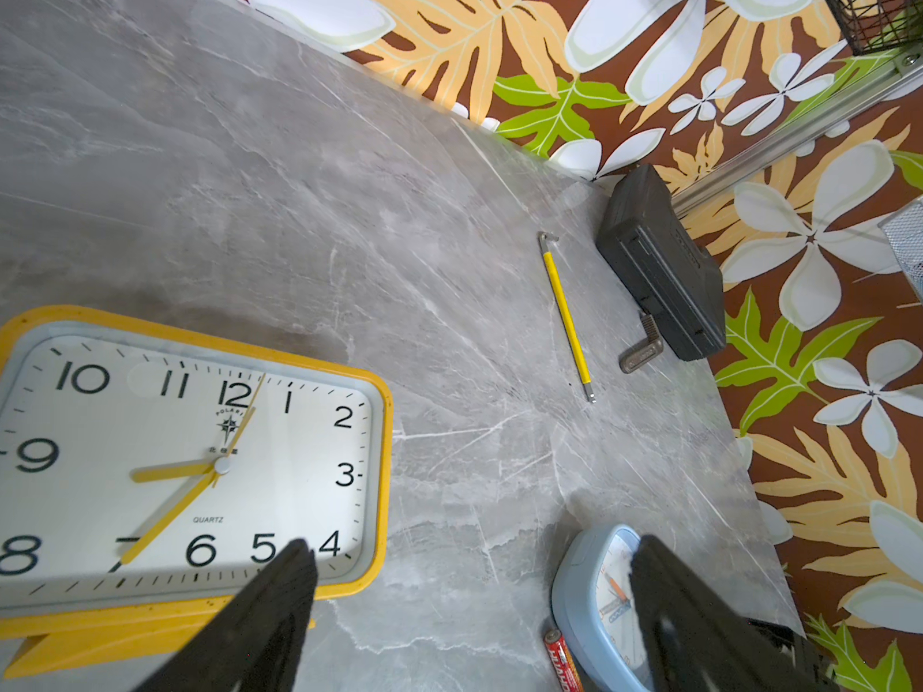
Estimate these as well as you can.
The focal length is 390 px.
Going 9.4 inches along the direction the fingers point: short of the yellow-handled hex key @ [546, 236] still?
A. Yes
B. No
A
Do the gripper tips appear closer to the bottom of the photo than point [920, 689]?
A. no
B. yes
A
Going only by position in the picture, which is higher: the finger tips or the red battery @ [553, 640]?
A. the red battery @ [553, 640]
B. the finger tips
B
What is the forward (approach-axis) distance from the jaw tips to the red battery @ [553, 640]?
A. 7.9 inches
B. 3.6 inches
B
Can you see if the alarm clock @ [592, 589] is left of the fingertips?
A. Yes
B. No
B
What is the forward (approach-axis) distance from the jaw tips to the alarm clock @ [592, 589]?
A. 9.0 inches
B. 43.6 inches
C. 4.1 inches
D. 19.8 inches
C
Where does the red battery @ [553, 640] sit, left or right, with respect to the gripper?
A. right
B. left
A
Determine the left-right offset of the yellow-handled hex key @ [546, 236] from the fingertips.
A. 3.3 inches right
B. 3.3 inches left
A
